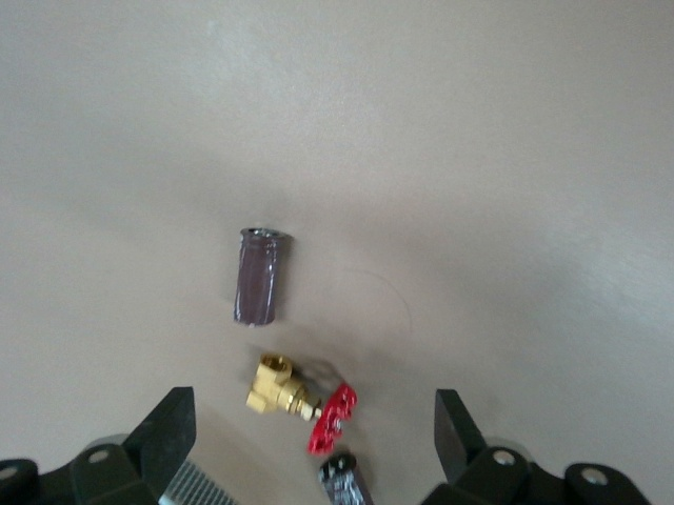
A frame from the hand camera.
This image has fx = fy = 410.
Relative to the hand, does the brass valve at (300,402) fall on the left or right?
Left
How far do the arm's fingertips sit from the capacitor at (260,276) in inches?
4.7in
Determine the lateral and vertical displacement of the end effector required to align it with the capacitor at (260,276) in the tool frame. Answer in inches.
1.6in left; 1.6in up
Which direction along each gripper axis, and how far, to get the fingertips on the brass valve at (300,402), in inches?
0.7in left; 1.9in down; 4.4in forward
